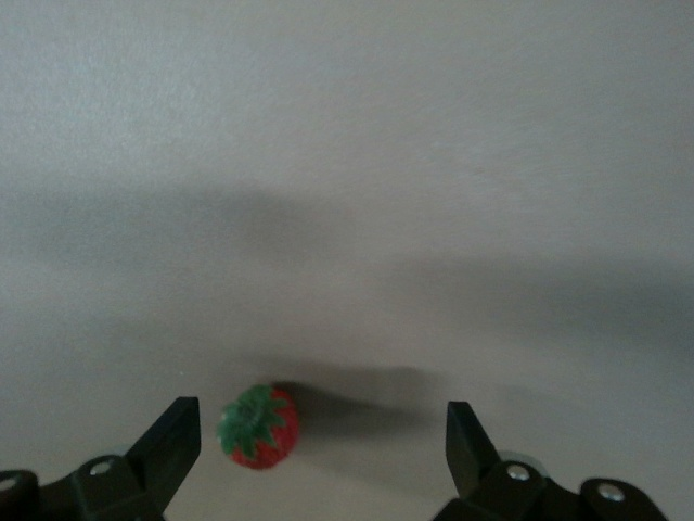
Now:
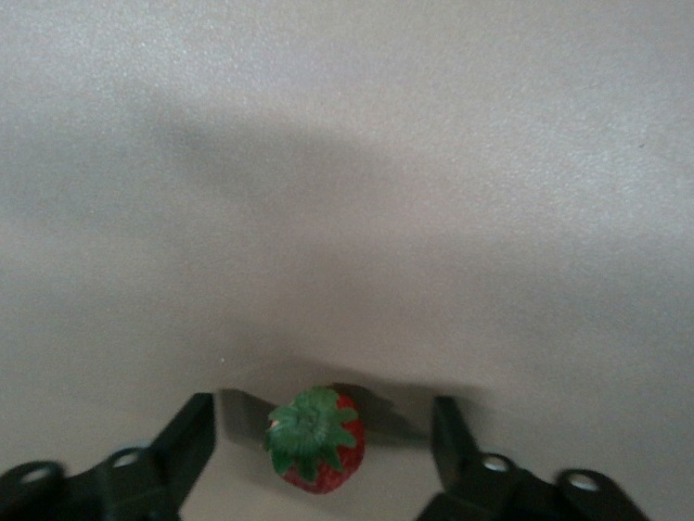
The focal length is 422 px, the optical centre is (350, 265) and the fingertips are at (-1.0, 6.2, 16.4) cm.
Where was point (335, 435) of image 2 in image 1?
[269, 419]
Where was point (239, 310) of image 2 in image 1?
[195, 330]
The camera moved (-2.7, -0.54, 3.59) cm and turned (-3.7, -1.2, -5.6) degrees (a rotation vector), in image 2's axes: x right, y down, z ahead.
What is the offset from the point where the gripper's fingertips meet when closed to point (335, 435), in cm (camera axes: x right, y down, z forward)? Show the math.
In image 1: (269, 419)
Lens distortion: small
Corrected for the turn = (269, 419) rotated by (3.7, 1.2, 5.6) degrees = (267, 380)
Disparity in x = 267 − 335 = -68 px
Pixels from centre = 267 − 350 = -83 px
Depth = (focal length × move right − pixels from centre × move ahead) ÷ disparity = (422 × (-2.7) − (-83) × 3.59) ÷ (-68) = (-1139.4 − (-297.97)) ÷ (-68) = -841.43 ÷ (-68) = 12.4 cm
Right of the camera = (x − centre x) × depth ÷ focal length = (335 − 350) × 12.4 ÷ 422 = -0.4 cm
Down from the camera = (y − centre y) × depth ÷ focal length = (435 − 265) × 12.4 ÷ 422 = 5.0 cm
Offset = (right, down, depth) − fingertips = (-0.4, 5.0, 12.4) − (-1.0, 6.2, 16.4) = (0.6, -1.2, -4.0) cm
If I closed now, would that point be between the fingertips? maybe
